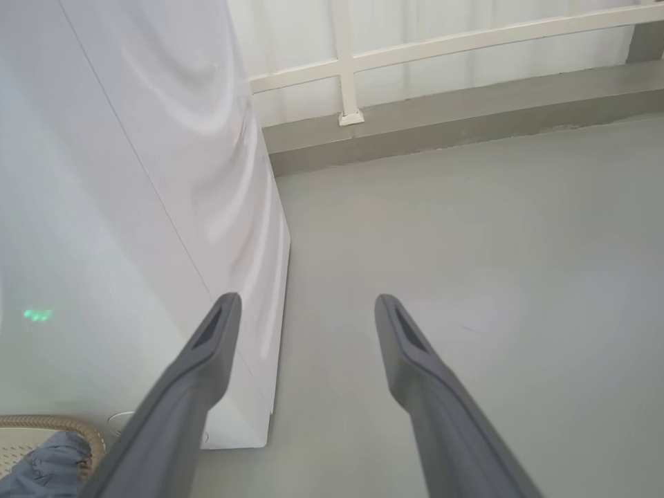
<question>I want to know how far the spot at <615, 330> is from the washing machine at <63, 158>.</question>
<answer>62.7 centimetres</answer>
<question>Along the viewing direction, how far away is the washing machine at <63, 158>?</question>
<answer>15.8 centimetres</answer>
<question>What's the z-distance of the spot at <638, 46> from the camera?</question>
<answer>110.6 centimetres</answer>
